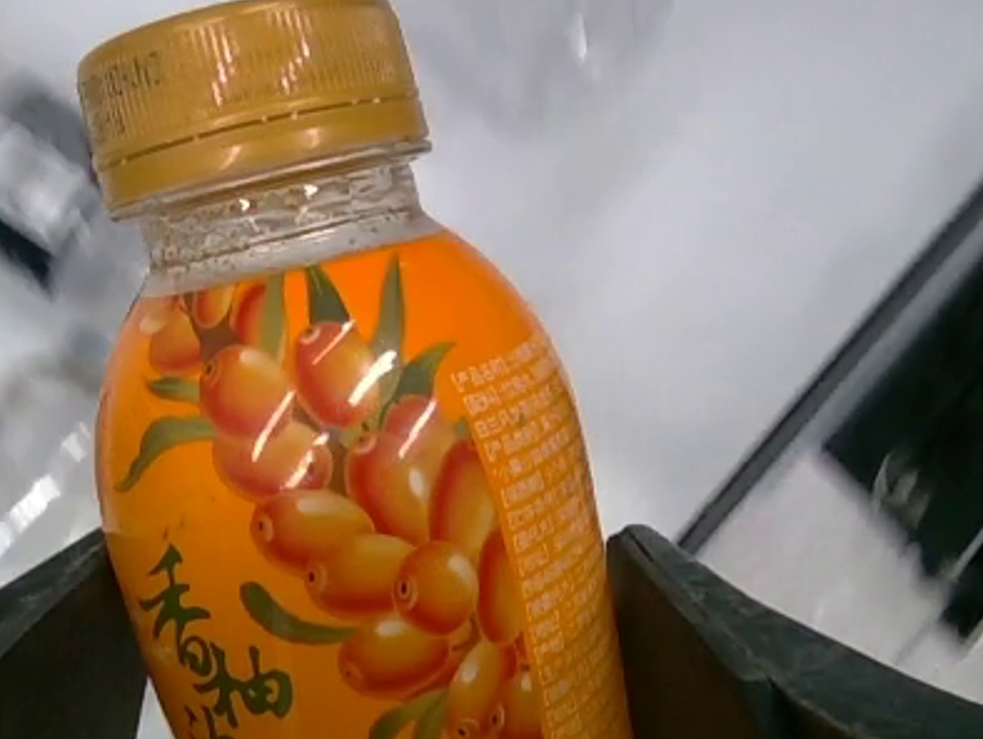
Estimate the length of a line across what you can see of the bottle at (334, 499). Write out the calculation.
Physical span ≈ 5.6 cm
Edges: (111, 549), (581, 445)
Span in pixels = √((581 - 111)² + (549 - 445)²) = 481 px
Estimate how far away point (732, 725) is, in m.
0.093
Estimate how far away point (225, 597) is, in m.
0.102
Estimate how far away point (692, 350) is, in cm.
37.9
